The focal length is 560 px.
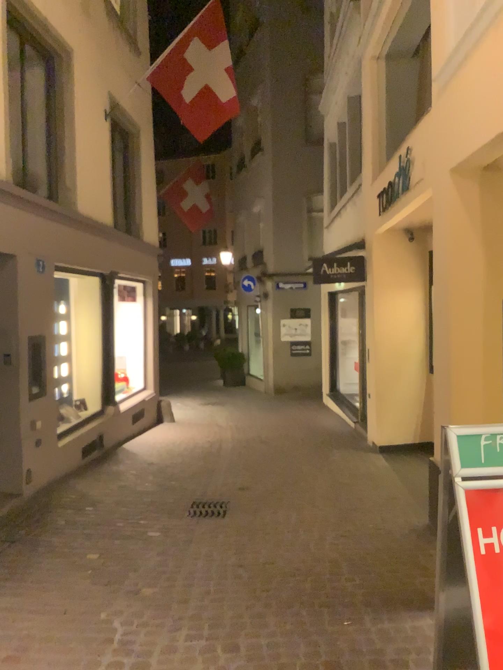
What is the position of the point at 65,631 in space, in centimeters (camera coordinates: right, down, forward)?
(-99, 162, 301)

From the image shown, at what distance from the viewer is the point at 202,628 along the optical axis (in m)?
3.04

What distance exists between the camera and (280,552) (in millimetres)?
4023

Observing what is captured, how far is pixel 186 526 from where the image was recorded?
461cm

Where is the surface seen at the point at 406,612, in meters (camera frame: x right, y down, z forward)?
(0.86, 1.57, 3.10)

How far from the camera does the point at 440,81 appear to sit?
4.12 meters

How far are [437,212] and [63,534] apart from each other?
3.80 m

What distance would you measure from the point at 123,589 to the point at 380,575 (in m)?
1.61

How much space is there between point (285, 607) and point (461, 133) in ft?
10.1

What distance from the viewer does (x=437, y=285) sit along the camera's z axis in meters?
4.25

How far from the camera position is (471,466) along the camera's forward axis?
2.04 metres

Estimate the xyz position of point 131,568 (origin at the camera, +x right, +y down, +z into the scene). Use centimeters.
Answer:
(-81, 162, 380)

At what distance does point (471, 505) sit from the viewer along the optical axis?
2029mm

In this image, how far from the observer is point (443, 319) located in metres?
4.24

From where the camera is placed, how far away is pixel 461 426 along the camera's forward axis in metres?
2.13
